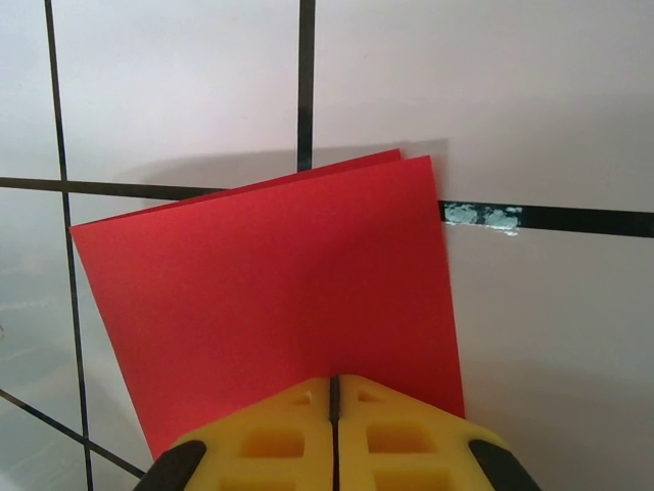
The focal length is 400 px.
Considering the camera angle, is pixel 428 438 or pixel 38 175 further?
pixel 38 175

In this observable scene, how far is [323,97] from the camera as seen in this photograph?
0.285ft

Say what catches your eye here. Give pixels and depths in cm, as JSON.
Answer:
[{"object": "paper", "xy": [275, 277], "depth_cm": 9.3}]

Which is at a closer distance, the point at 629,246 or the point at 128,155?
the point at 629,246

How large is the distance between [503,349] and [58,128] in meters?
0.152

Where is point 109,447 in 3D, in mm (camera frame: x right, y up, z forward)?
(-82, -74, 150)

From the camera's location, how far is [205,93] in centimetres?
10.3

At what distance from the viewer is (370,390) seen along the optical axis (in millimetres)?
81

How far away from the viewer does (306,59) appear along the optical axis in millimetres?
87

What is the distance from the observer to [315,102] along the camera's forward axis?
0.288 feet

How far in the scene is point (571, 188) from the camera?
2.64 inches

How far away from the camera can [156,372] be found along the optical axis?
114 millimetres

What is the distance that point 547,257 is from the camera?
7.0 centimetres

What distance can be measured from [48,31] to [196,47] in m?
0.069

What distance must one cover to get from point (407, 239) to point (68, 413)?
0.161 meters

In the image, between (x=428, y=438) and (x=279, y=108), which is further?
(x=279, y=108)

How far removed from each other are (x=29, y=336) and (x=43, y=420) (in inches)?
1.51

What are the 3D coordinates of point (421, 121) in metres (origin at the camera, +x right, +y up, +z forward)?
(0.018, 0.025, 0.077)
